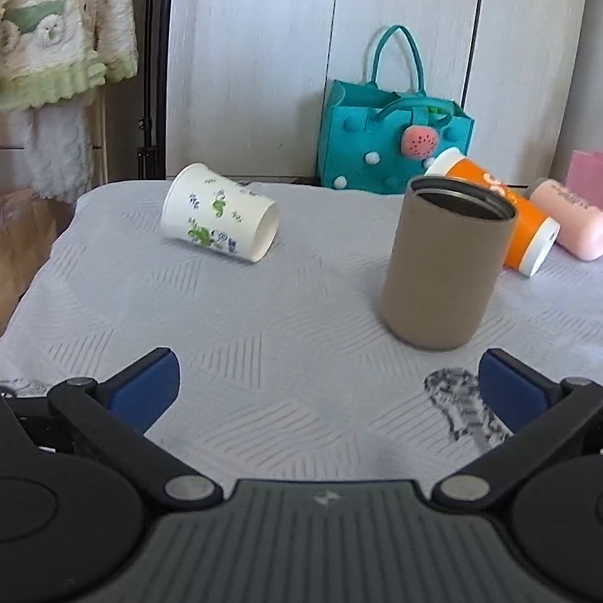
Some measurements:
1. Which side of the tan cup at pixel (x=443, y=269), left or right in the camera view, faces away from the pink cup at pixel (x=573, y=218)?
left
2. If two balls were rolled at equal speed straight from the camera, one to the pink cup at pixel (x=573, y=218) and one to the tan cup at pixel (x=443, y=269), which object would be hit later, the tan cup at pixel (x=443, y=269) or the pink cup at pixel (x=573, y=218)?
the pink cup
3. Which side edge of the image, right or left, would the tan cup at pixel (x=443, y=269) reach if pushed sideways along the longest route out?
left
